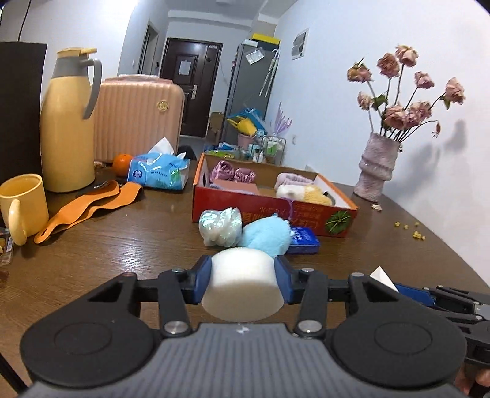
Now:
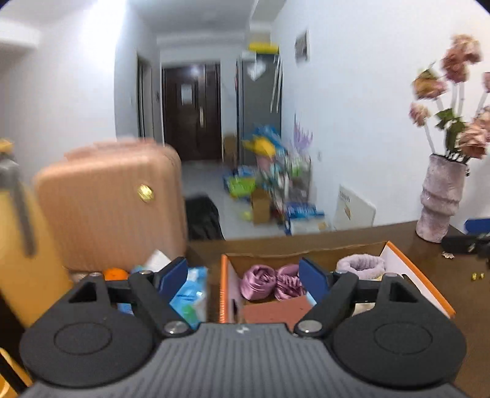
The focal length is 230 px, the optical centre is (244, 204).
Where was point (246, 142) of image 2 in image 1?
[231, 120]
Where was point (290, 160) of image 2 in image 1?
[267, 139]
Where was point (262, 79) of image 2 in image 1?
[258, 64]
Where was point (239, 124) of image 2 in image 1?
[228, 103]
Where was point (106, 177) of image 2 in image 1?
[139, 91]
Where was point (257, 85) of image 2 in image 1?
[252, 69]
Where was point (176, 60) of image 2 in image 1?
[182, 35]
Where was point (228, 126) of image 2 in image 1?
[217, 105]
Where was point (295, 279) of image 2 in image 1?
[246, 176]
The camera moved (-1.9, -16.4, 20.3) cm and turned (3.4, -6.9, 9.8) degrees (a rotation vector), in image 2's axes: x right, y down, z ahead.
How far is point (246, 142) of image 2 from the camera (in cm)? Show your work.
In image 1: (231, 120)
Lens distortion: small
Without the rotation = (231, 120) rotated by (-3.4, 6.9, -9.8) degrees = (246, 136)
Shift in y = 136 - 142 = -6 px, too small to triangulate
Depth by eye ≈ 268.1 cm
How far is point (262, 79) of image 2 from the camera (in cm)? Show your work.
In image 1: (258, 64)
Lens distortion: too large to triangulate
Depth by eye ≈ 252.8 cm
